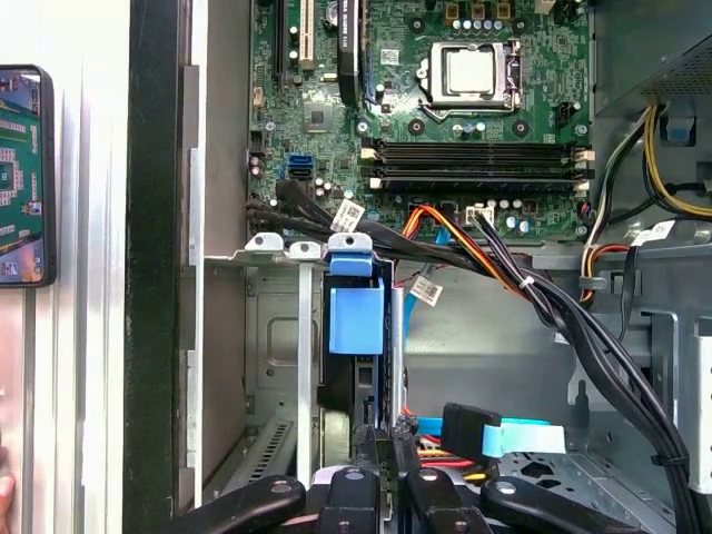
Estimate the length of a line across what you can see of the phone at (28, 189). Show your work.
True span: about 16.4 cm
Edge pixels: (28, 66), (28, 286)
Apparent span = 286 - 66 = 220 px
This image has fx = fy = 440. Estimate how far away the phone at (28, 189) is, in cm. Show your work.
Depth = focal length * true span / apparent span = 440 * 16.4 / 220 = 32.8 cm
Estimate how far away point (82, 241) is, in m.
0.335
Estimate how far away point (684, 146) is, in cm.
32.3
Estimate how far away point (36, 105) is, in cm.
32.3
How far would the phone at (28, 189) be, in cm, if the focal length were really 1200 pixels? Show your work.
Depth = focal length * true span / apparent span = 1200 * 16.4 / 220 = 89.5 cm
